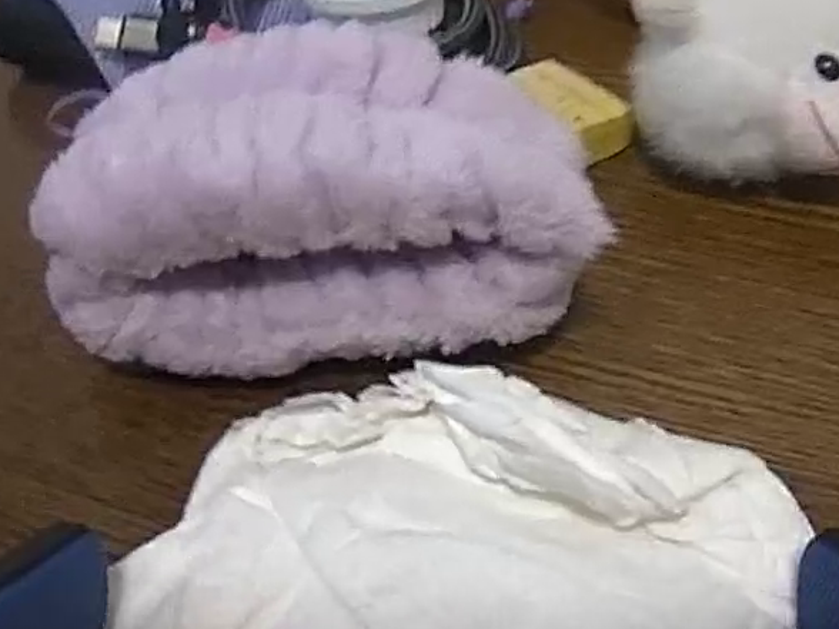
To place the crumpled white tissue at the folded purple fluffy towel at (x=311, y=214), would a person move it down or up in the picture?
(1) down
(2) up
2
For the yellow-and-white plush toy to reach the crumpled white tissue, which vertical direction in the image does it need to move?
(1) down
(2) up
1
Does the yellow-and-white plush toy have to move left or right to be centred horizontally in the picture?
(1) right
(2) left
2
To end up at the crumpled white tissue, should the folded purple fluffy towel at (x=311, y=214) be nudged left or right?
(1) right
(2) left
1
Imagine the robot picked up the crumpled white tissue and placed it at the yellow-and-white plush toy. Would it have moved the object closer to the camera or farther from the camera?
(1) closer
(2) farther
2
